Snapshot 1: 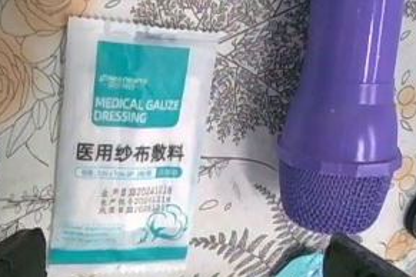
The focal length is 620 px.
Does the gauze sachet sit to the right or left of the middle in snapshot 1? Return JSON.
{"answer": "left"}
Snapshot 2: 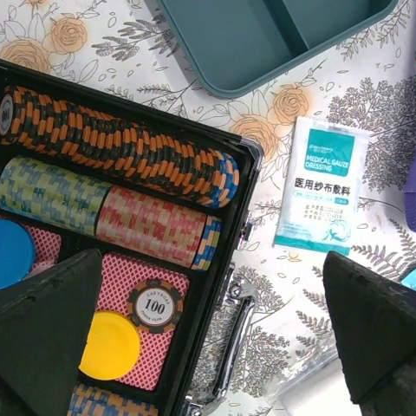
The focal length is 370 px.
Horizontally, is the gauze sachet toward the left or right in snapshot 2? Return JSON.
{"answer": "right"}
